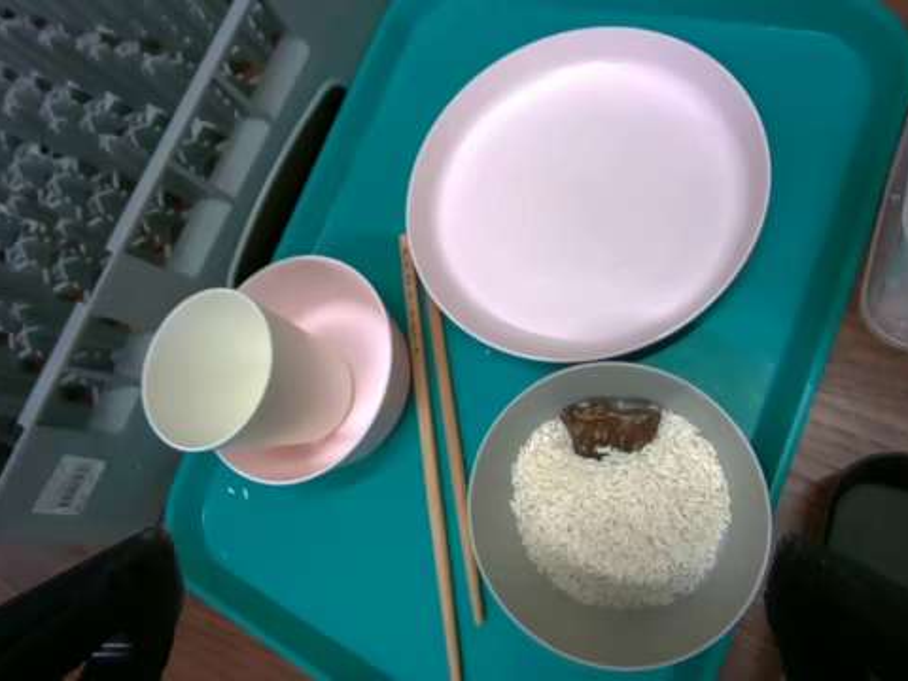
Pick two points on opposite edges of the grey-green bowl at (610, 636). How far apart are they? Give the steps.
Real size ≈ 12.1 cm
Edge pixels: (470, 516), (770, 516)
Apparent size = 770 - 470 = 300 px
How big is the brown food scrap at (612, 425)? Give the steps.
Real size ≈ 4.1 cm
Edge pixels: (570, 434), (661, 415)
Apparent size = √((661 - 570)² + (434 - 415)²) = 93 px
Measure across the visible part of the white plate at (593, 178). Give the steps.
Real size ≈ 18.5 cm
Edge pixels: (409, 194), (768, 194)
Apparent size = 768 - 409 = 359 px
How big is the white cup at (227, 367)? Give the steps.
Real size ≈ 9.6 cm
Edge pixels: (145, 372), (343, 361)
Apparent size = √((343 - 145)² + (372 - 361)²) = 198 px
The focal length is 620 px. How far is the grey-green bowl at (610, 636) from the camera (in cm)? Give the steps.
Distance from the camera = focal length · real size / apparent size = 620 · 12.1 / 300 = 25.0 cm
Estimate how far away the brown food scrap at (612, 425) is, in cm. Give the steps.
Distance from the camera = focal length · real size / apparent size = 620 · 4.1 / 93 = 27.3 cm
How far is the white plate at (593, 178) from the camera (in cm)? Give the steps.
Distance from the camera = focal length · real size / apparent size = 620 · 18.5 / 359 = 31.9 cm
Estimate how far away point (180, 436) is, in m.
0.280
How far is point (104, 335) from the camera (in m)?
0.318
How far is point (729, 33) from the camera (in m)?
0.329
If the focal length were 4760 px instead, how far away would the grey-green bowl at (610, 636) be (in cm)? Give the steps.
Distance from the camera = focal length · real size / apparent size = 4760 · 12.1 / 300 = 192.0 cm
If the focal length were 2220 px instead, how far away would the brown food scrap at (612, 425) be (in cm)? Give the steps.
Distance from the camera = focal length · real size / apparent size = 2220 · 4.1 / 93 = 97.9 cm
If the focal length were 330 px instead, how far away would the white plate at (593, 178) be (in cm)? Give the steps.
Distance from the camera = focal length · real size / apparent size = 330 · 18.5 / 359 = 17.0 cm
